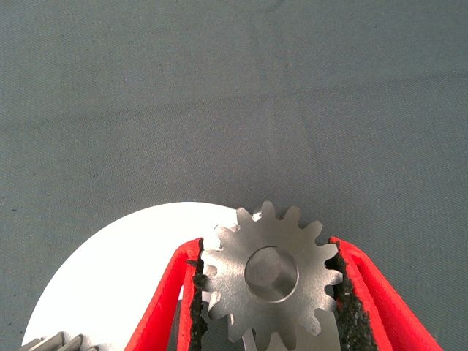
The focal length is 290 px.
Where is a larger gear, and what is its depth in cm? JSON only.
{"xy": [276, 299], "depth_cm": 7.7}
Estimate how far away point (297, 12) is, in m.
0.17
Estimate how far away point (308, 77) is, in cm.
16.2
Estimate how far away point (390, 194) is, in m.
0.15
